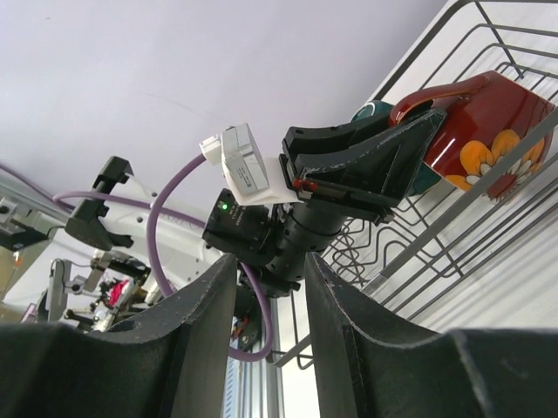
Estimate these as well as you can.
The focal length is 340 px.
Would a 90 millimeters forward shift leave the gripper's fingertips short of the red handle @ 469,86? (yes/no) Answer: Yes
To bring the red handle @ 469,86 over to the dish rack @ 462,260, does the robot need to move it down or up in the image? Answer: Down
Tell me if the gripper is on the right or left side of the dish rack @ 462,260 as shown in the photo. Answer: Left
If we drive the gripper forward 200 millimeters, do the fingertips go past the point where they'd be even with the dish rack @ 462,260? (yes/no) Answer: Yes
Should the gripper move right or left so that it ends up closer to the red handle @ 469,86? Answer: Right
